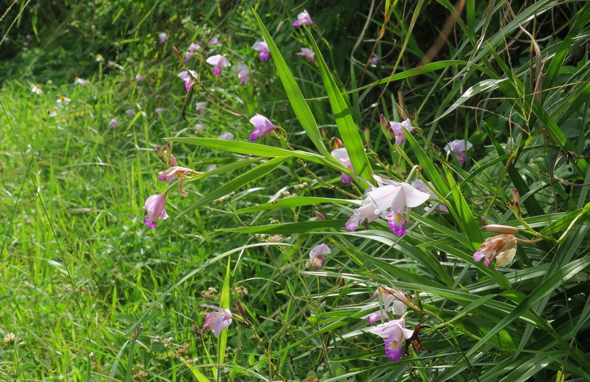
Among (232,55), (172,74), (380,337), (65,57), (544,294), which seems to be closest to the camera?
(544,294)

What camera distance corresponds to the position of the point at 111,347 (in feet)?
4.64

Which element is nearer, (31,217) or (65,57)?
(31,217)

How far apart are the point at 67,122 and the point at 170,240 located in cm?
202

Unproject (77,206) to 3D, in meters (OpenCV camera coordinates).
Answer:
(-1.12, 0.08, 2.60)

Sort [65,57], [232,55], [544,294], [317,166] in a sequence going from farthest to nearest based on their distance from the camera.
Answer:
1. [65,57]
2. [232,55]
3. [317,166]
4. [544,294]

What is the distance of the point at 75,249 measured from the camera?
6.95 feet

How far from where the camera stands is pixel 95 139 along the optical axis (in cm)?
296

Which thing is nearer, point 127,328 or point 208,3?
point 127,328

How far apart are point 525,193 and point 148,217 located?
82 cm

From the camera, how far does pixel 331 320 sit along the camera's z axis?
1.15 meters

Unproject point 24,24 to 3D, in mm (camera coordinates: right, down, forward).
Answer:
(-4684, -2881, 8773)

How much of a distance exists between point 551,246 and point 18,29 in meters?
9.30

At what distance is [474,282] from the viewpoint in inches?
49.5

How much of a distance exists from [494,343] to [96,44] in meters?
6.75

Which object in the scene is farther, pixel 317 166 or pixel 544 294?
pixel 317 166

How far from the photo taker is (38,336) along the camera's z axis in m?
1.65

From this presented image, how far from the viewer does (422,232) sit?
1136 mm

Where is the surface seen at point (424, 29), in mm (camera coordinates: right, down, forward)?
(674, -842, 2633)

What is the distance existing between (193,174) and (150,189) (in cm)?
148

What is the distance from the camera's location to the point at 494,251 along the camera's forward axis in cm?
81

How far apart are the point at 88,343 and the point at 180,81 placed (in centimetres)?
234

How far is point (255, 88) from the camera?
2830 millimetres
